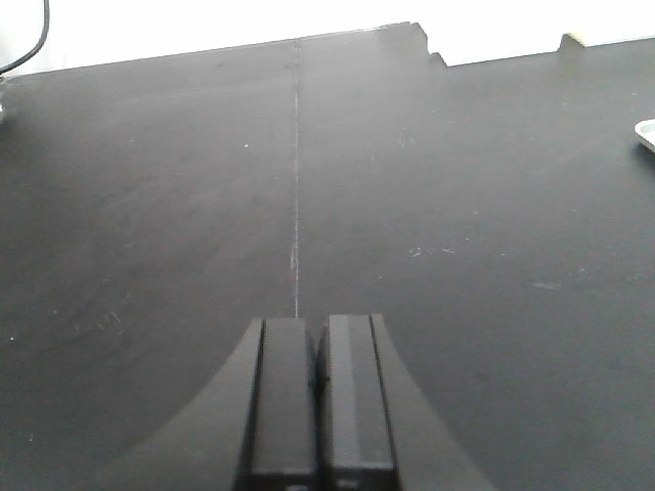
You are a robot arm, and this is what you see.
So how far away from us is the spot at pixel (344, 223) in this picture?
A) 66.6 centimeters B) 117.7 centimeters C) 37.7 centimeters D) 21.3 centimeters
C
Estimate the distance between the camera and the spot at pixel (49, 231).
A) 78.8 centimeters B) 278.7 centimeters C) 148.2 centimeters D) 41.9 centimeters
D
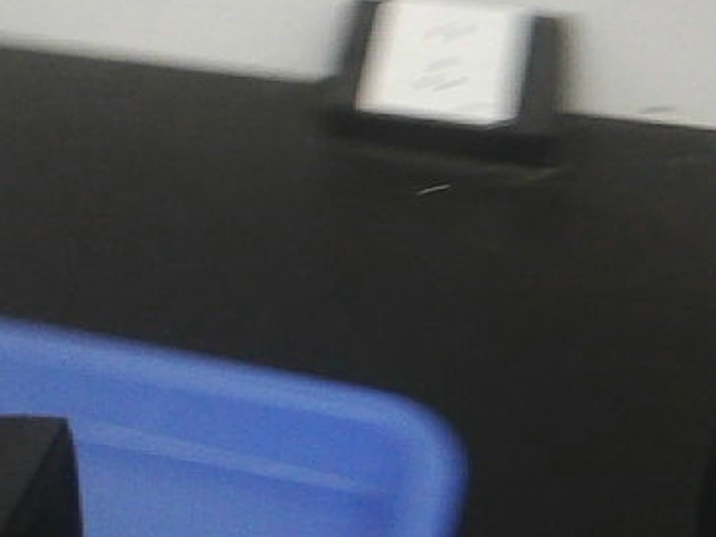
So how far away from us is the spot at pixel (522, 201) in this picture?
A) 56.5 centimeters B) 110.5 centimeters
A
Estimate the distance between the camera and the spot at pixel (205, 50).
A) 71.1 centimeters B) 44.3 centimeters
A
